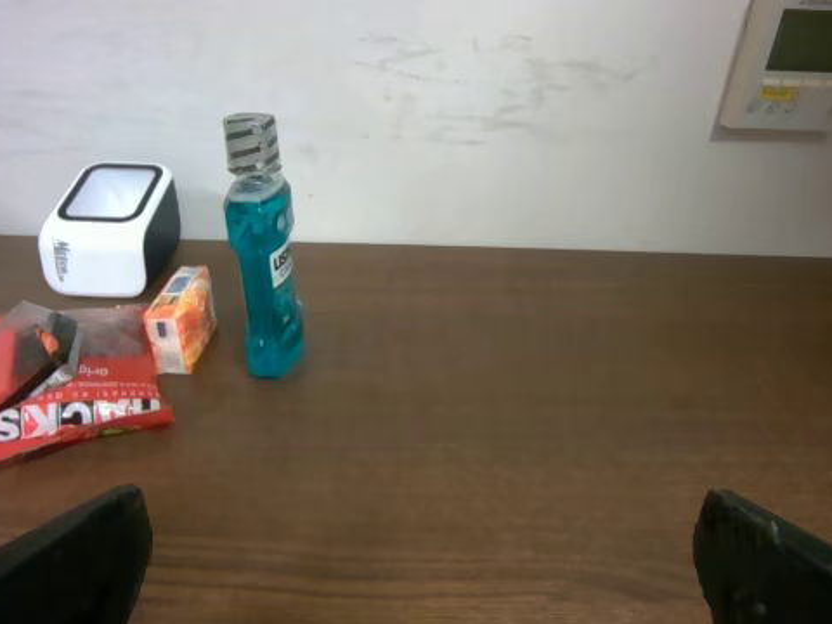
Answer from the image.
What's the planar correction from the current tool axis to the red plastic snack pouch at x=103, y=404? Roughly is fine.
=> Go 191 mm to the left and 119 mm down.
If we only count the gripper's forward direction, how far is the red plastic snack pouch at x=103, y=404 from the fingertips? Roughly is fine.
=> About 207 mm, forward only.
